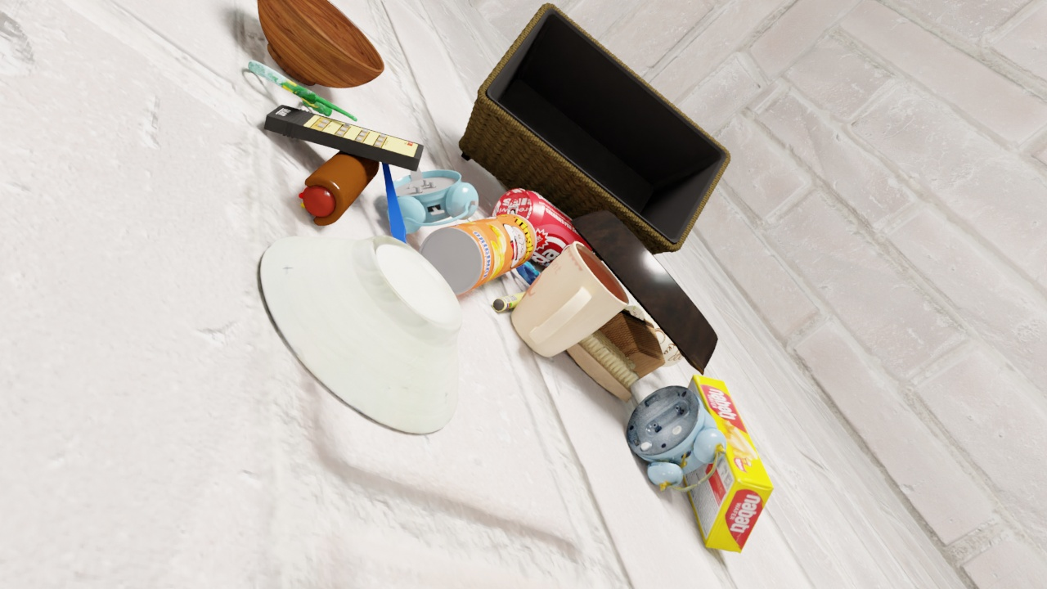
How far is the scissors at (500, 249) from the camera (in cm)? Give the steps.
Edge pixels: (529, 221), (474, 286)
Physical span across the line of sight ≈ 10.2 cm
Apparent span = √((529 − 474)² + (286 − 221)²) = 85 px
Focal length ≈ 750 px
Depth = focal length × physical span / apparent span = 750 × 10.2 / 85 = 90.0 cm
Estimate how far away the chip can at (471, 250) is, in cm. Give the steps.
Edge pixels: (435, 268), (528, 221)
Physical span across the line of sight ≈ 10.7 cm
Apparent span = √((528 − 435)² + (268 − 221)²) = 104 px
Depth = focal length × physical span / apparent span = 750 × 10.7 / 104 = 77.2 cm
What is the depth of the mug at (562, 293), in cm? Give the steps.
Edge pixels: (524, 342), (606, 267)
Physical span across the line of sight ≈ 11.4 cm
Apparent span = √((606 − 524)² + (342 − 267)²) = 111 px
Depth = focal length × physical span / apparent span = 750 × 11.4 / 111 = 77.0 cm
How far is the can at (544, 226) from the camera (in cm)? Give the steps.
Edge pixels: (508, 190), (561, 252)
Physical span across the line of sight ≈ 10.8 cm
Apparent span = √((561 − 508)² + (252 − 190)²) = 82 px
Depth = focal length × physical span / apparent span = 750 × 10.8 / 82 = 98.8 cm
